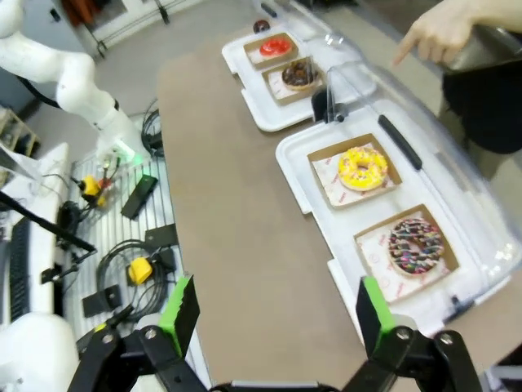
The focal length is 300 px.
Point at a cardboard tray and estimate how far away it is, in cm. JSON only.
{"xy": [361, 140], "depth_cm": 56.4}
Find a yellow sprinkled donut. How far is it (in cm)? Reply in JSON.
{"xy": [363, 167], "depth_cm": 53.9}
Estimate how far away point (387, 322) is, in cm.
10.1
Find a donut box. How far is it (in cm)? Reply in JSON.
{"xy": [397, 285], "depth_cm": 43.3}
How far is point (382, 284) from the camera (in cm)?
44.0
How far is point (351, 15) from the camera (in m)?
2.359
